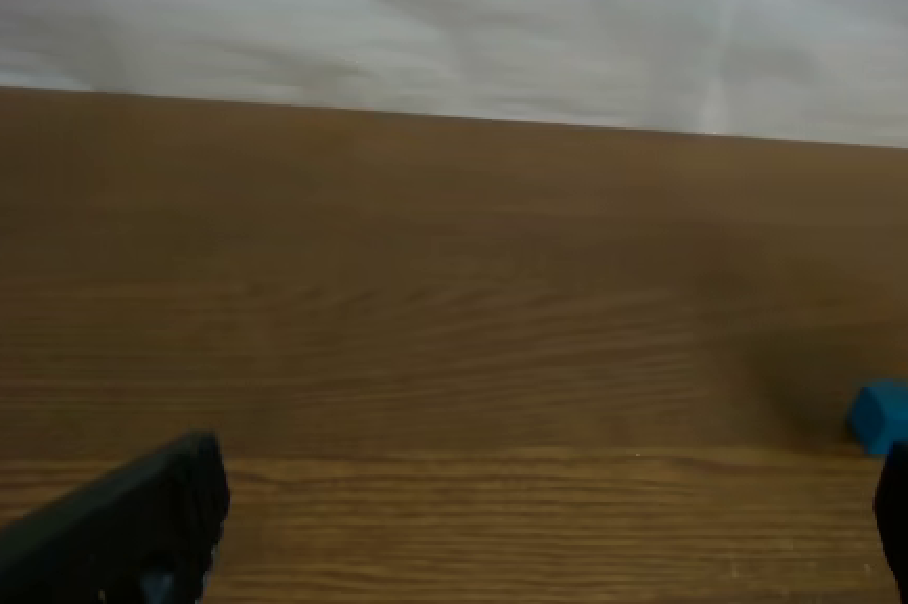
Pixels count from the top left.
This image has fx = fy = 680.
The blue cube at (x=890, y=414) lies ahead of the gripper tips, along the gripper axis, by 198 mm.
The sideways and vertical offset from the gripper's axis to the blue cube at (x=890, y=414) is 160 mm to the right and 158 mm down.
